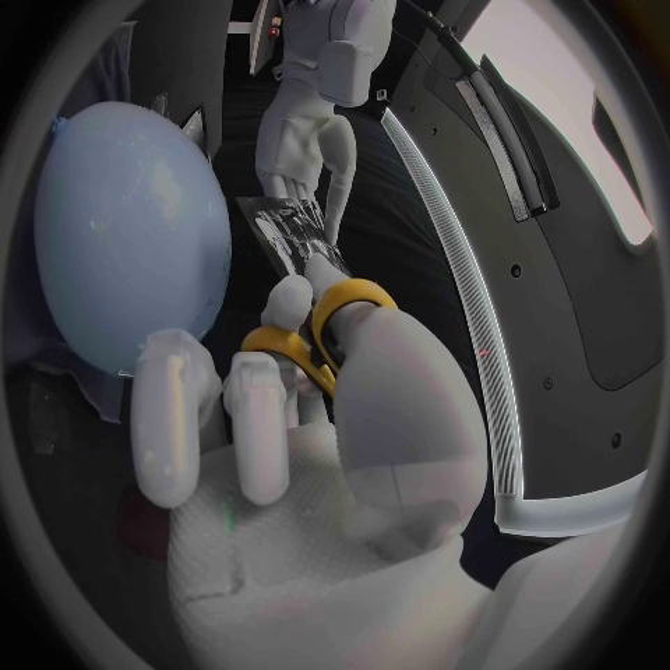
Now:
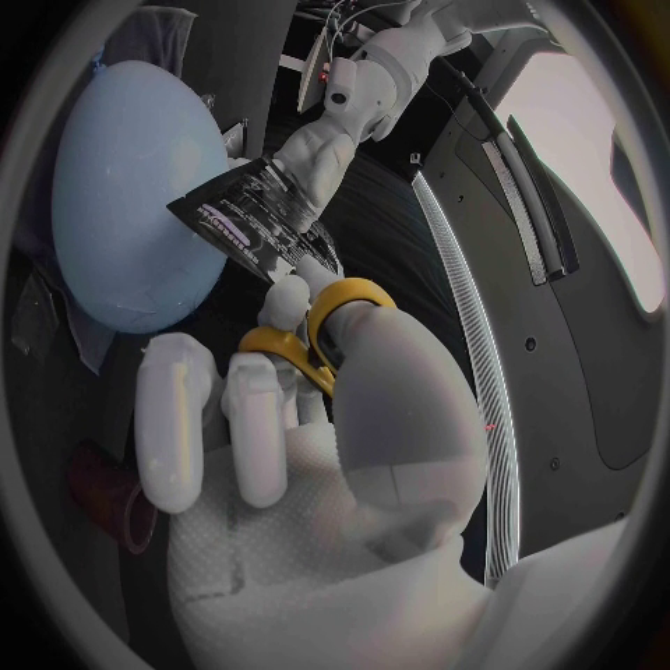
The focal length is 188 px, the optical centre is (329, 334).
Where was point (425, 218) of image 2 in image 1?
[398, 155]
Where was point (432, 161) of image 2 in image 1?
[400, 95]
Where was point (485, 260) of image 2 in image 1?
[464, 191]
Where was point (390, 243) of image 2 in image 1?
[366, 188]
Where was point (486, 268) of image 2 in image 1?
[466, 199]
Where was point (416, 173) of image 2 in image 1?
[384, 110]
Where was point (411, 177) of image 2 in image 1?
[379, 115]
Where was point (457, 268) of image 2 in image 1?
[436, 202]
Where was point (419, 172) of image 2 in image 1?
[387, 108]
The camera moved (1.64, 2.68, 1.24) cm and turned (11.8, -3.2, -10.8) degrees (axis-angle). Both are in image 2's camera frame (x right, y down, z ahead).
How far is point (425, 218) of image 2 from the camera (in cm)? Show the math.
Match in image 1: (398, 155)
Lens distortion: too large to triangulate
Depth by eye ≈ 197.5 cm
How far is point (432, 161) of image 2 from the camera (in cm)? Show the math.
Match in image 1: (400, 95)
Lens distortion: too large to triangulate
Depth by eye ≈ 198.6 cm
